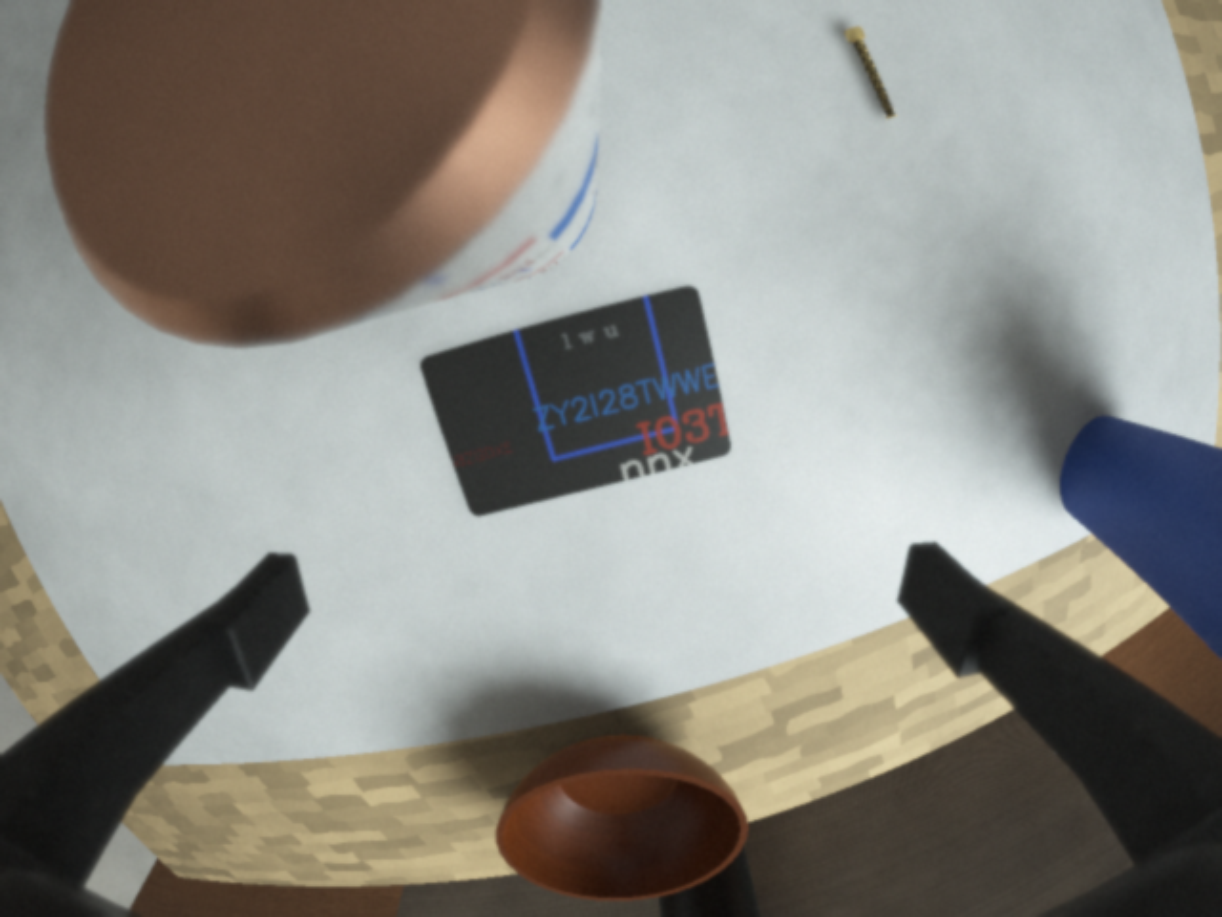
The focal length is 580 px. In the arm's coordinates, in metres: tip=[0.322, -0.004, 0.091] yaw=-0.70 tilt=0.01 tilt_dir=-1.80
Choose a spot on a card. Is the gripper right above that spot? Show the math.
Card: pixel (579, 402)
Where the gripper would land: (598, 432)
Gap right in the picture ≈ -0.006 m
Gap up in the picture ≈ 0.010 m
Picture right, in the arm's axes = (cos(yaw), sin(yaw)) = (cos(-0.70), sin(-0.70)) = (0.765, -0.644)
Picture up, in the arm's axes = (-sin(yaw), cos(yaw)) = (0.644, 0.765)
Move = gap right · picture right + gap up · picture up = -0.006 · (0.765, -0.644) + 0.010 · (0.644, 0.765) = (0.002, 0.012) m
Goal = tip + move = (0.322, -0.004) + (0.002, 0.012) = (0.324, 0.008) m
Length of the move = √(0.002² + 0.012²) = 0.012 m
Lined up (within 0.02 m)? 0.012 < 0.02, so yes
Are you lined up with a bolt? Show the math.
Bolt: pixel (869, 65)
Where the gripper would land: (598, 432)
Gap right in the picture ≈ 0.082 m
Gap up in the picture ≈ 0.118 m
Picture right, in the arm's axes = (cos(yaw), sin(yaw)) = (cos(-0.70), sin(-0.70)) = (0.765, -0.644)
Picture up, in the arm's axes = (-sin(yaw), cos(yaw)) = (0.644, 0.765)
Move = gap right · picture right + gap up · picture up = 0.082 · (0.765, -0.644) + 0.118 · (0.644, 0.765) = (0.139, 0.037) m
Goal = tip + move = (0.322, -0.004) + (0.139, 0.037) = (0.461, 0.033) m
Length of the move = √(0.139² + 0.037²) = 0.144 m
Lined up (within 0.02 m)? 0.144 ≥ 0.02, so no
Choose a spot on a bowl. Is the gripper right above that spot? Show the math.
Bowl: pixel (621, 820)
Where the gripper would land: (598, 432)
Gap right in the picture ≈ 0.007 m
Gap up in the picture ≈ -0.179 m
Picture right, in the arm's axes = (cos(yaw), sin(yaw)) = (cos(-0.70), sin(-0.70)) = (0.765, -0.644)
Picture up, in the arm's axes = (-sin(yaw), cos(yaw)) = (0.644, 0.765)
Move = gap right · picture right + gap up · picture up = 0.007 · (0.765, -0.644) + (-0.179) · (0.644, 0.765) = (-0.110, -0.141) m
Goal = tip + move = (0.322, -0.004) + (-0.110, -0.141) = (0.212, -0.145) m
Length of the move = √((-0.110)² + (-0.141)²) = 0.179 m
Lined up (within 0.02 m)? 0.179 ≥ 0.02, so no
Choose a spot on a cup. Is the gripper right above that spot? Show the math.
Cup: pixel (1154, 512)
Where the gripper would land: (598, 432)
Gap right in the picture ≈ 0.181 m
Gap up in the picture ≈ -0.011 m
Picture right, in the arm's axes = (cos(yaw), sin(yaw)) = (cos(-0.70), sin(-0.70)) = (0.765, -0.644)
Picture up, in the arm's axes = (-sin(yaw), cos(yaw)) = (0.644, 0.765)
Move = gap right · picture right + gap up · picture up = 0.181 · (0.765, -0.644) + (-0.011) · (0.644, 0.765) = (0.131, -0.125) m
Goal = tip + move = (0.322, -0.004) + (0.131, -0.125) = (0.453, -0.129) m
Length of the move = √(0.131² + (-0.125)²) = 0.181 m
Lined up (within 0.02 m)? 0.181 ≥ 0.02, so no
